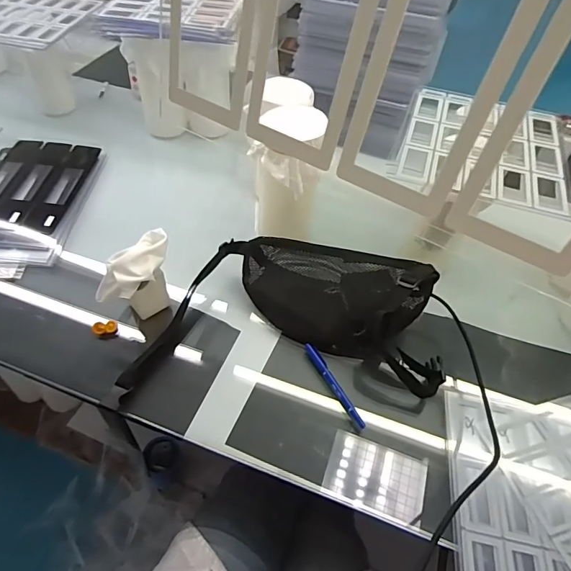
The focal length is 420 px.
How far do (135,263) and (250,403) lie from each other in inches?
10.01

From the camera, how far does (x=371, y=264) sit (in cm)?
66.8

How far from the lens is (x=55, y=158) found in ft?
3.268

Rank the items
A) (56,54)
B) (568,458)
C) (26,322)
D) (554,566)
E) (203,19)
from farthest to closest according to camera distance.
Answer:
(56,54) → (203,19) → (26,322) → (568,458) → (554,566)

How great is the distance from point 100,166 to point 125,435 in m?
0.589

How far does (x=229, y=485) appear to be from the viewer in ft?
2.288

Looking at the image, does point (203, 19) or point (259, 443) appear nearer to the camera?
point (259, 443)

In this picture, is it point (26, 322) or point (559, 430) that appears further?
point (26, 322)

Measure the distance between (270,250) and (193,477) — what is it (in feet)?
2.164

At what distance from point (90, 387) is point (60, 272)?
21.5 cm

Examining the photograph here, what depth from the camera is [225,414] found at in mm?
583

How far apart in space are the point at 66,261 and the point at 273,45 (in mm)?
1105

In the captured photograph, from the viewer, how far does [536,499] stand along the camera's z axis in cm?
53.4

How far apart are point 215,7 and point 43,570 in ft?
4.739

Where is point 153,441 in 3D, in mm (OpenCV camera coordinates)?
(-323, 380, 1018)

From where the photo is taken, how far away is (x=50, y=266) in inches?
29.00

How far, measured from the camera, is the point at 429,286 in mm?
628

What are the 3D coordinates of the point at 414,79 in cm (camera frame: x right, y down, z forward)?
(25.7, -41.2, 86.1)

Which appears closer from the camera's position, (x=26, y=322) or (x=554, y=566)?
(x=554, y=566)

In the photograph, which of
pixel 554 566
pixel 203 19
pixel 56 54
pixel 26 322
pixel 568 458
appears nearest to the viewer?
pixel 554 566

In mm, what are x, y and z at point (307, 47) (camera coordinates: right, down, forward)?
(47, -511, 909)

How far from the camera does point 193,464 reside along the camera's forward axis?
1.044m

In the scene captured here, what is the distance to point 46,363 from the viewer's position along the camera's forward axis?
68.9 centimetres
